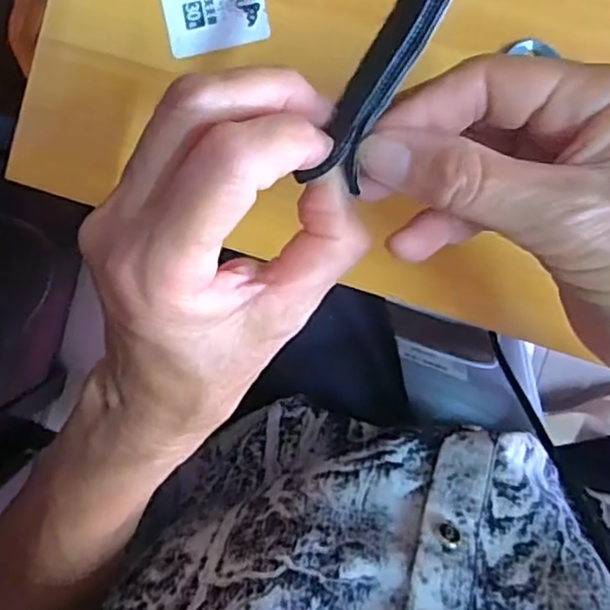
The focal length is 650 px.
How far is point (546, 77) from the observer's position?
0.178 metres

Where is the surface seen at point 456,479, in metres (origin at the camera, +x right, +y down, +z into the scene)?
(0.070, 0.077, 0.319)

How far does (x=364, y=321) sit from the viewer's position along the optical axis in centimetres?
45.8

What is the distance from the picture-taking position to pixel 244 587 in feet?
0.825

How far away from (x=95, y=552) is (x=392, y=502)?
0.410ft

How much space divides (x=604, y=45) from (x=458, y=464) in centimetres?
20.6

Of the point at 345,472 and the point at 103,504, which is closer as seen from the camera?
the point at 103,504

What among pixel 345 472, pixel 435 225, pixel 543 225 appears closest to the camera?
pixel 543 225

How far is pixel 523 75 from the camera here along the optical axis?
180mm

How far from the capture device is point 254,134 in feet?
0.518

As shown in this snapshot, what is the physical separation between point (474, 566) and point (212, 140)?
211mm

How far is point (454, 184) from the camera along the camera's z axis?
0.172 metres

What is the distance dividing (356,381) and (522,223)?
296 mm

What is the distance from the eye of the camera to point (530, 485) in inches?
12.68

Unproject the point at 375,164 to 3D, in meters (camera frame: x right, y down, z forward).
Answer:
(0.021, -0.042, 0.184)

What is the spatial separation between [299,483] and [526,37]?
8.88 inches

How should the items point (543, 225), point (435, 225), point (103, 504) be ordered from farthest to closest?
point (103, 504), point (435, 225), point (543, 225)

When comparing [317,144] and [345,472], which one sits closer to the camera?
[317,144]

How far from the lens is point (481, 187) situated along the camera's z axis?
0.562 ft

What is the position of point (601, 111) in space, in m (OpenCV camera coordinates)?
(0.082, -0.054, 0.173)

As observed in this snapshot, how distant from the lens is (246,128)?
15.8 cm

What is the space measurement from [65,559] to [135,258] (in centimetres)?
14.6

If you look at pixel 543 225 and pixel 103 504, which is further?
pixel 103 504
